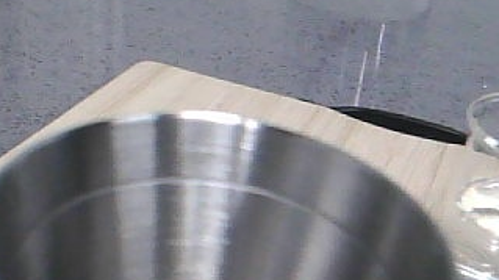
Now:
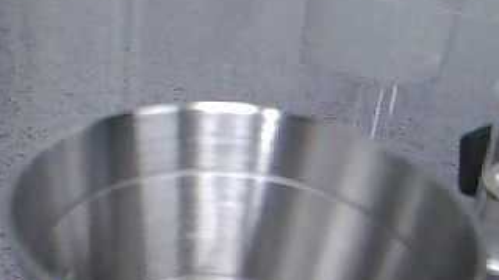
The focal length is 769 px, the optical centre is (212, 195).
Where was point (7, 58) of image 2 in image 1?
out of view
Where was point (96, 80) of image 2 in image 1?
[65, 1]
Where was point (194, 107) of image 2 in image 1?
moved
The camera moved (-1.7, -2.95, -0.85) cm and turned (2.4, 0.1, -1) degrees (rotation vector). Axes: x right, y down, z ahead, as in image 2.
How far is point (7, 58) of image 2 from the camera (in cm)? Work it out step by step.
Same point in image 1: out of view, so can't triangulate
Depth by eye ≈ 54.4 cm
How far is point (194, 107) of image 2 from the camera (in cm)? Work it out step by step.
Same point in image 1: it moved, so can't triangulate
Depth by eye ≈ 9.2 cm
